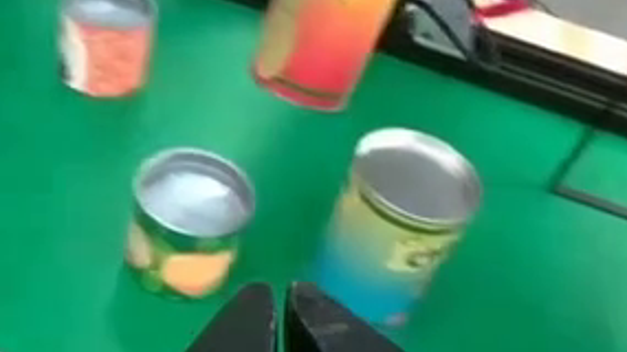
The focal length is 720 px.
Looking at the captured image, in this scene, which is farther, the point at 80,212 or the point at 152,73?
the point at 152,73

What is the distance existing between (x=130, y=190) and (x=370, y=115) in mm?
211

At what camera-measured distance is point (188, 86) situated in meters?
0.532

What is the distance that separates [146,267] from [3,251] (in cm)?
8.2

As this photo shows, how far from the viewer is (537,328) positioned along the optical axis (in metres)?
0.455

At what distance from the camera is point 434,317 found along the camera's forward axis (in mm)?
437

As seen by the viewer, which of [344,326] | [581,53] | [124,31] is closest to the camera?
[344,326]

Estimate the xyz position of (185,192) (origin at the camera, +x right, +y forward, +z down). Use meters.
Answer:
(-0.069, 0.378, 0.009)

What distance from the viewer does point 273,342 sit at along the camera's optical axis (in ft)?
0.272

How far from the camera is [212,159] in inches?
15.54

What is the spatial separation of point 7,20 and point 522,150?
41.4 centimetres

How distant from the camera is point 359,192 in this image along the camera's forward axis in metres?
0.359

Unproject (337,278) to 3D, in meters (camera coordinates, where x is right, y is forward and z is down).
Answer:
(0.012, 0.395, 0.056)

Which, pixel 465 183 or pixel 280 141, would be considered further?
pixel 280 141

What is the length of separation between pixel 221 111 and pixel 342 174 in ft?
0.327

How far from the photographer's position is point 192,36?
581 millimetres

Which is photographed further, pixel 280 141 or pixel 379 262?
pixel 280 141

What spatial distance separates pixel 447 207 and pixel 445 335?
10.0 cm

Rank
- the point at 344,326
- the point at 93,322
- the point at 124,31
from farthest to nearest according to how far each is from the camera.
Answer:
the point at 124,31 → the point at 93,322 → the point at 344,326

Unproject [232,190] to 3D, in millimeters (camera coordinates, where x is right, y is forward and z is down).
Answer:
(-45, 387, 8)

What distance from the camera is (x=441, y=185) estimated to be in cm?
37.7

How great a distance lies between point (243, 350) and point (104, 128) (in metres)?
0.419

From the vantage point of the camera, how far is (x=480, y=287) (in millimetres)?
467
